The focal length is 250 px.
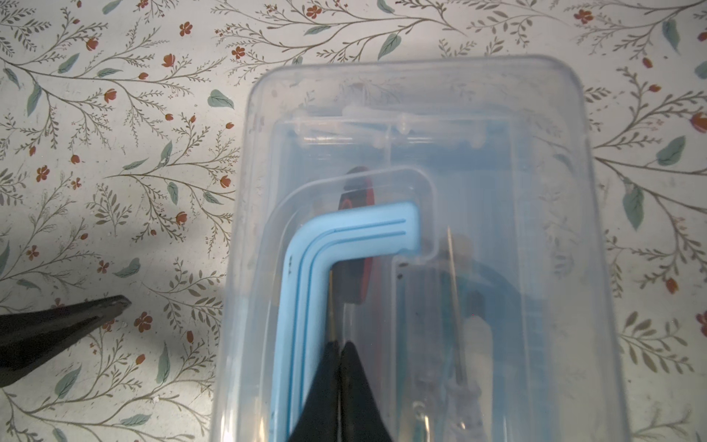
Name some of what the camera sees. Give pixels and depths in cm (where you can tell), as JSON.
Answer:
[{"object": "clear lid", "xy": [536, 172]}, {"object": "blue handle", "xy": [306, 275], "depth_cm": 9.6}]

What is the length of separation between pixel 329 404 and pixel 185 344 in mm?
214

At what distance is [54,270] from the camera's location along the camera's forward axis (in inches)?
9.67

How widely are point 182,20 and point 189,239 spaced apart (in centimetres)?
23.6

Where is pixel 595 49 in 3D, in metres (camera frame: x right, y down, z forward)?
(0.231, -0.140, 0.224)

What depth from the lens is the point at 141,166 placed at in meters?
0.255

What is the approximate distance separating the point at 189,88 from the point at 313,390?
30.3cm

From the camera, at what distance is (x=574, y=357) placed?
0.594ft

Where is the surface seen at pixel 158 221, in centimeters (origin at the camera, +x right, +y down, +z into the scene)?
(-17.8, 0.5, 24.2)

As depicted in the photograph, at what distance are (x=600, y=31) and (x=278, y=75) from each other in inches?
11.95

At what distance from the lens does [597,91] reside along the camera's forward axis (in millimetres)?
217

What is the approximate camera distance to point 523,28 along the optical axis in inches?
9.25

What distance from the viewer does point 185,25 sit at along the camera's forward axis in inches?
11.02

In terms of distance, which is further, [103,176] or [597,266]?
[103,176]

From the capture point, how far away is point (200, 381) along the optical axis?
8.35 inches

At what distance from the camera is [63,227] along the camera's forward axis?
0.828 feet

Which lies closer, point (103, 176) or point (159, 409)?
point (159, 409)

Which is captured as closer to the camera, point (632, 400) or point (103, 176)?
point (632, 400)
